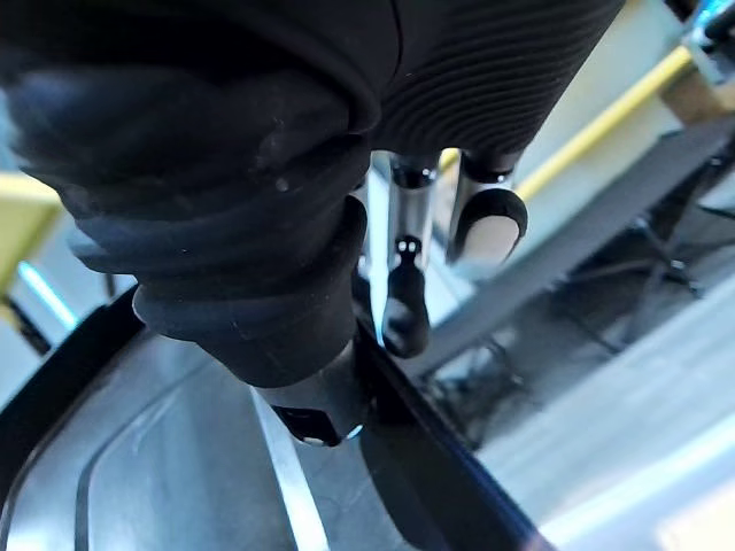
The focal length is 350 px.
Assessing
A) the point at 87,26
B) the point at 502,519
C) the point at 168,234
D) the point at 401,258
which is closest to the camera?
the point at 87,26

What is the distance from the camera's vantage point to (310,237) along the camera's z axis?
0.07m

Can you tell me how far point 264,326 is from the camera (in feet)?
0.25

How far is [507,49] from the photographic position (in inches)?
2.40

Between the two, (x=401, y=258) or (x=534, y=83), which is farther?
(x=401, y=258)

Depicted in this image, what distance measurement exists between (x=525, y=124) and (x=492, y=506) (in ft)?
0.31

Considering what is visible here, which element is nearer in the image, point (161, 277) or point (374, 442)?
point (161, 277)

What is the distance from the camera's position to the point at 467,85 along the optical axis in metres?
0.07

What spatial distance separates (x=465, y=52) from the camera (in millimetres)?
60

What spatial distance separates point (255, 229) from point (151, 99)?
2.4 cm

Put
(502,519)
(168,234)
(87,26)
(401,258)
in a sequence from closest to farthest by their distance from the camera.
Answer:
1. (87,26)
2. (168,234)
3. (502,519)
4. (401,258)

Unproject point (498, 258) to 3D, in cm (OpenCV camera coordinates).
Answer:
(5.6, -1.3, 14.0)

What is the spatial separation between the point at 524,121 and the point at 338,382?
0.08m

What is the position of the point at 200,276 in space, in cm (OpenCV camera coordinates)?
(-3.1, -0.3, 6.9)

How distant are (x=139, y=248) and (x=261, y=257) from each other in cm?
2.1

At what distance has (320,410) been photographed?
101mm

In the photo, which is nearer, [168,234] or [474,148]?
[168,234]

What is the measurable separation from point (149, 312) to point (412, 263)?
3.92 inches

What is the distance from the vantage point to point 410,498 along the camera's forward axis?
0.10 metres

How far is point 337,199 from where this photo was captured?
7.0cm

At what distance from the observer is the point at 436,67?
6.4cm

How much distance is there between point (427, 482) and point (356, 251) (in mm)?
68

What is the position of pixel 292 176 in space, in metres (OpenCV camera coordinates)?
(-0.012, -0.020, 0.062)
